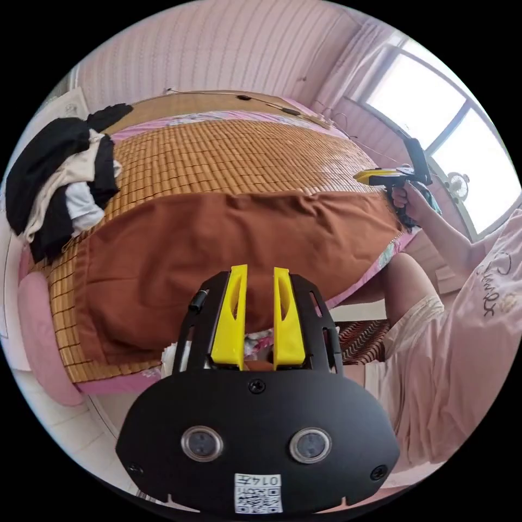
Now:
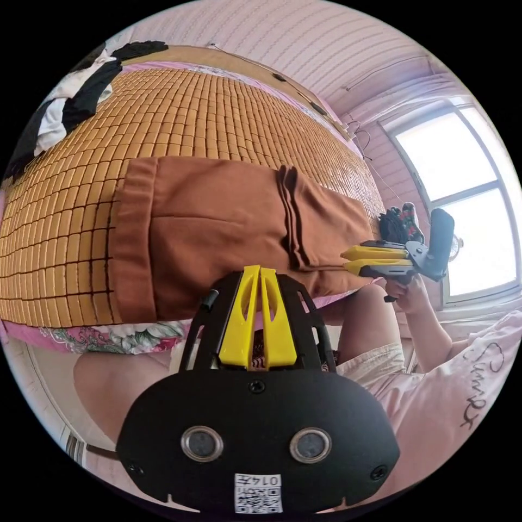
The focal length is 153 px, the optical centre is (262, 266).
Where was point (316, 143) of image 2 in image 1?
[306, 149]
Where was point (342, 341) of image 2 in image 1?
[388, 309]
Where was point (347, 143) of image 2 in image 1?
[329, 132]
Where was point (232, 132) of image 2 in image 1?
[244, 174]
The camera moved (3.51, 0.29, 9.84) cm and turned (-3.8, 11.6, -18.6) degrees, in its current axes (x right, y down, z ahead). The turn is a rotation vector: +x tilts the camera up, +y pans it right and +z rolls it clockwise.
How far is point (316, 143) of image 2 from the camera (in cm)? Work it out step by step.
Same point in image 1: (306, 149)
Lens distortion: too large to triangulate
Depth ≈ 51.2 cm
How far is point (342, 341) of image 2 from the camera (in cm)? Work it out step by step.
Same point in image 1: (388, 309)
Lens distortion: too large to triangulate
Depth ≈ 41.0 cm
